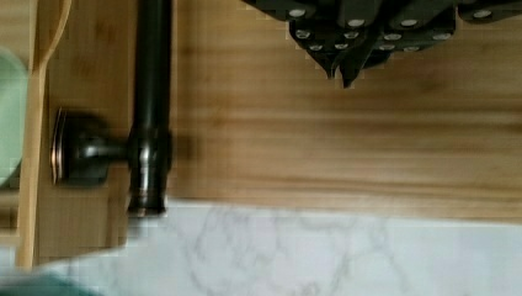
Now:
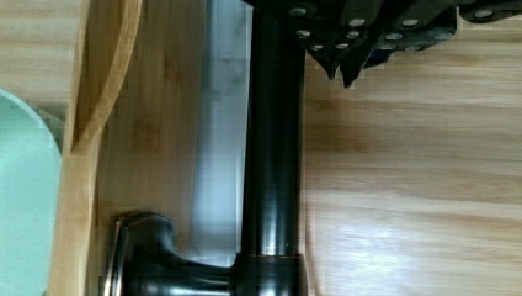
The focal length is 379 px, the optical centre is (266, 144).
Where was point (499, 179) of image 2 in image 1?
[292, 93]
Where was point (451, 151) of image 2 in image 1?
[263, 76]
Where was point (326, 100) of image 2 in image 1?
[187, 47]
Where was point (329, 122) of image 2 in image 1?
[189, 62]
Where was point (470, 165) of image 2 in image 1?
[275, 85]
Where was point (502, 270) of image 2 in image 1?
[292, 152]
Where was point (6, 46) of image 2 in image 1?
out of view
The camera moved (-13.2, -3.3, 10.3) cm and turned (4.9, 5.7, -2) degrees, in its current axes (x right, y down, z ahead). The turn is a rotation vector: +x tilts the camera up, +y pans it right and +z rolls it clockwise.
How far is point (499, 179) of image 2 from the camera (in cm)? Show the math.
Match in image 1: (292, 93)
Lens distortion: small
Without the rotation = (292, 93) rotated by (-4.9, -5.7, 2) degrees = (255, 126)
Parallax in x = 255 - 499 = -244 px
Pixels from centre = 255 - 266 = -11 px
Depth = (focal length · move right - pixels from centre · move ahead) / parallax = (379 · (-13.2) - (-11) · 10.3) / (-244) = (-5002.8 - (-113.3)) / (-244) = -4889.5 / (-244) = 20.0 cm
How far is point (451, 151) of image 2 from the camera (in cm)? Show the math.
Match in image 1: (263, 76)
Lens distortion: small
Without the rotation = (263, 76) rotated by (-4.9, -5.7, 2) degrees = (227, 108)
Parallax in x = 227 - 451 = -224 px
Pixels from centre = 227 - 266 = -39 px
Depth = (focal length · move right - pixels from centre · move ahead) / parallax = (379 · (-13.2) - (-39) · 10.3) / (-224) = (-5002.8 - (-401.7)) / (-224) = -4601.1 / (-224) = 20.5 cm
